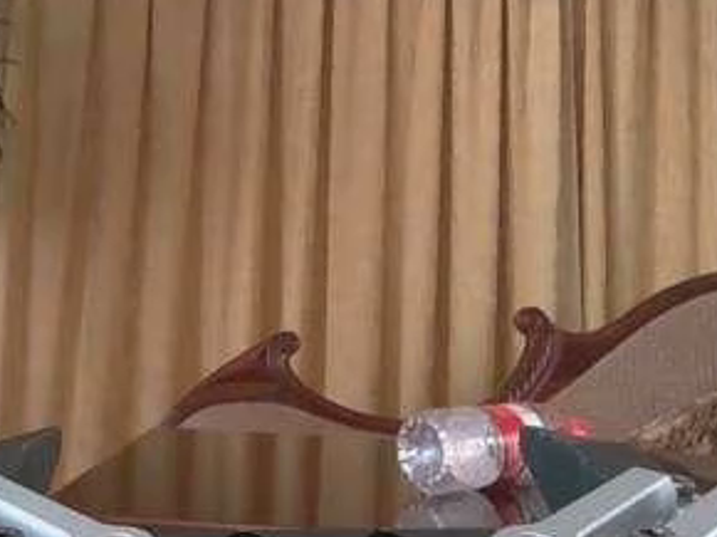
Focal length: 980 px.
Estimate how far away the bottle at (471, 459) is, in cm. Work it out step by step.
Physical size ≈ 6.8 cm
Endpoints: (466, 405), (475, 489)
Size in the image = sqrt((475 - 466)^2 + (489 - 405)^2) = 84 px
Depth = focal length * physical size / size in the image = 980 * 6.8 / 84 = 79.3 cm
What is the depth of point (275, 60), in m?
2.817
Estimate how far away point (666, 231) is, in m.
2.721
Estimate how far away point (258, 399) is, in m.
2.171
